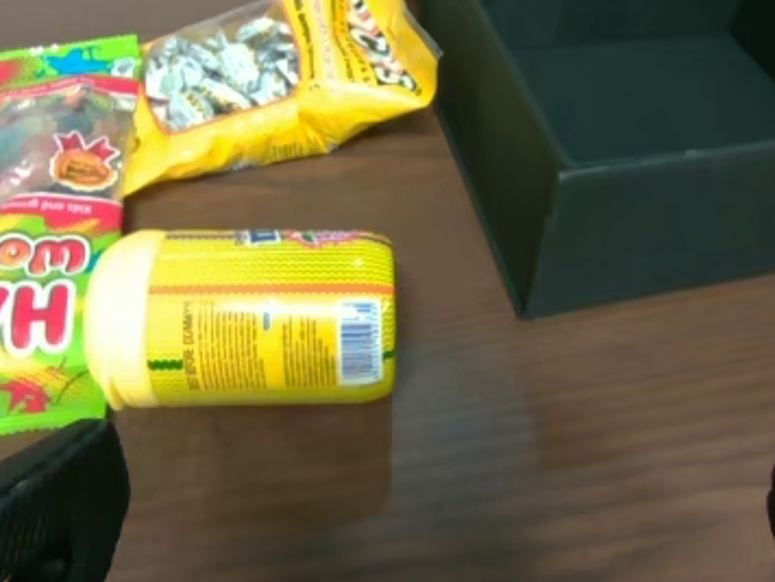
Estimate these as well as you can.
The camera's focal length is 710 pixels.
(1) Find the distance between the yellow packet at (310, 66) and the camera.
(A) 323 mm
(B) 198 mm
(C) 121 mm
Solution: A
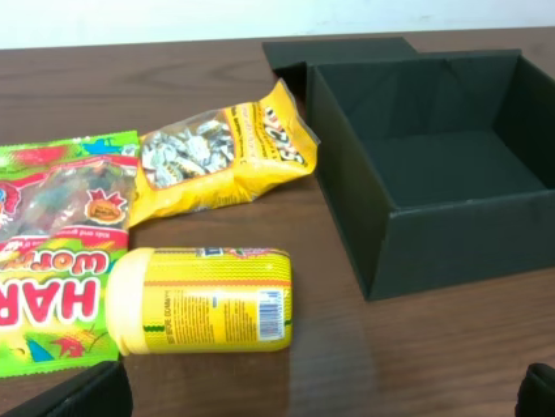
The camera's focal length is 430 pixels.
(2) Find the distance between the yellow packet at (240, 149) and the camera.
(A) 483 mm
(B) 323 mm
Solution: B
